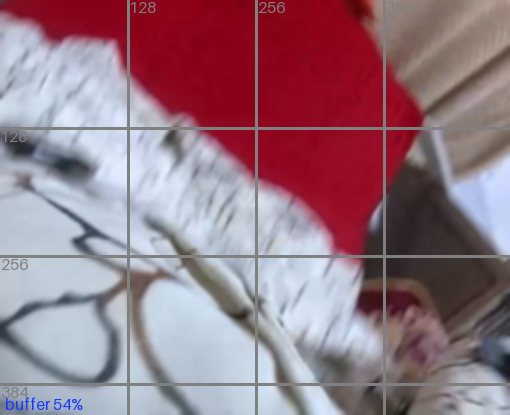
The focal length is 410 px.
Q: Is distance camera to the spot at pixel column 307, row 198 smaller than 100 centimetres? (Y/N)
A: Y
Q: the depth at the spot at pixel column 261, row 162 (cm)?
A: The camera is 73.6 centimetres from the spot at pixel column 261, row 162.
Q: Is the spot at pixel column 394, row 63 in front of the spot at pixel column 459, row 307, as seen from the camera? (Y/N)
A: N
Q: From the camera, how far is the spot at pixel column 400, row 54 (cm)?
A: Around 123.6 centimetres.
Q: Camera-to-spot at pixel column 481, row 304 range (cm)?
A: I'd estimate 99.1 centimetres.
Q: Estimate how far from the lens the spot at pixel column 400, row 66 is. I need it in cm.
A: Its depth is about 125.5 centimetres.
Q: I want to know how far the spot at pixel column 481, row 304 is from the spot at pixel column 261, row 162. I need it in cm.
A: Roughly 73.1 centimetres.
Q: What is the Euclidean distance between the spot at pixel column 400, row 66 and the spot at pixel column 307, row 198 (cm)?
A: That's roughly 75.0 centimetres.
